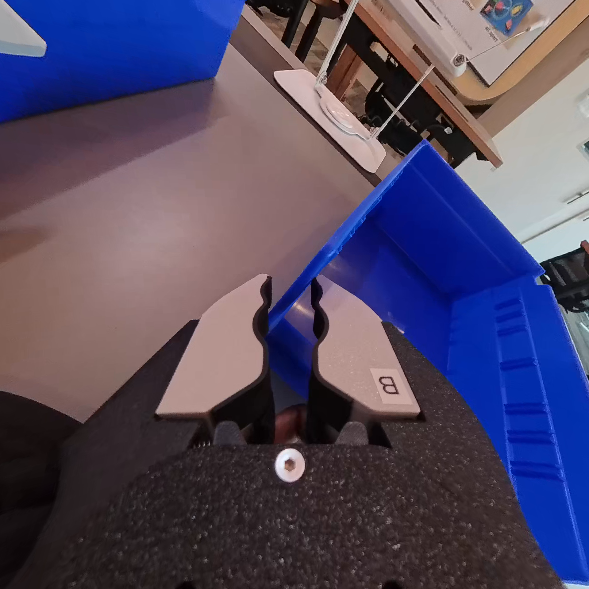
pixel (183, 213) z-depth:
7.5 in
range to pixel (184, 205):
7.6 in
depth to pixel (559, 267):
93.3 in
